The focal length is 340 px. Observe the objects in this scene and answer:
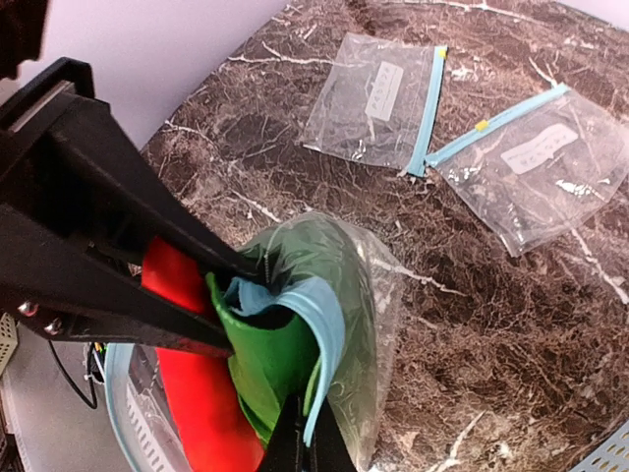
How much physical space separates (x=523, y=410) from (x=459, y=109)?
29.5 cm

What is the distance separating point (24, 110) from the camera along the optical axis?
0.075 m

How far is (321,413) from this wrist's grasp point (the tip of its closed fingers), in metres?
0.017

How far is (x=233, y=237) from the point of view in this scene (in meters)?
0.370

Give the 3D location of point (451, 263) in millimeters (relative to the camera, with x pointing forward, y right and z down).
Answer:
(267, 124, 22)

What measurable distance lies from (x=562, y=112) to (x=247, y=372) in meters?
0.371

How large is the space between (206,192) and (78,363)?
329 millimetres

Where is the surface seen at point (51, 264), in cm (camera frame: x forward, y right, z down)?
(6.5, -6.1, 0.7)

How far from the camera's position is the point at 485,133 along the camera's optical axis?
0.291 m

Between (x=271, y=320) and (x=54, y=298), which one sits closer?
(x=54, y=298)

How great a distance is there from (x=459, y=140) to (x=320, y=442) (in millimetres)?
309

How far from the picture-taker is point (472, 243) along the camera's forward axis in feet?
0.870

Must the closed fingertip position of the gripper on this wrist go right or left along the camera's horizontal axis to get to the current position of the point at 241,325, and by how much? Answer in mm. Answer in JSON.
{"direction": "left", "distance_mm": 18}

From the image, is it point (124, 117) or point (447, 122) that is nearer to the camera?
point (447, 122)

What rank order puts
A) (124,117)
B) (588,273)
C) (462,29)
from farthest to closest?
(124,117)
(462,29)
(588,273)

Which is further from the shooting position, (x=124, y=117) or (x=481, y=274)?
(x=124, y=117)

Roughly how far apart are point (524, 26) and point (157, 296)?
1.661ft

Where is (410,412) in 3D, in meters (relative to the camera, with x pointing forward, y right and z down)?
(0.234, 0.083, 0.140)

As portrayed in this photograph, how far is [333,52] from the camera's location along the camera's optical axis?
43.3 cm

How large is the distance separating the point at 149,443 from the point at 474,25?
0.665 m

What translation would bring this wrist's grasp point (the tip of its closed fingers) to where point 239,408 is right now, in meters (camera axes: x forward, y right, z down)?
(0.020, -0.025, 0.013)

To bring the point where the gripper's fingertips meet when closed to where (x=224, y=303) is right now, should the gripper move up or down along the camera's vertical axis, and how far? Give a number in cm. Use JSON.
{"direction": "up", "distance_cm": 3.2}

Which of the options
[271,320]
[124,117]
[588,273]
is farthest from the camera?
[124,117]

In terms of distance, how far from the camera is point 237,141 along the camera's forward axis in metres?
0.433

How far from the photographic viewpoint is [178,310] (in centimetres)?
8.3

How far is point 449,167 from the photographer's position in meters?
0.294

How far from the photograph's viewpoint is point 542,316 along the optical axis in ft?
0.717
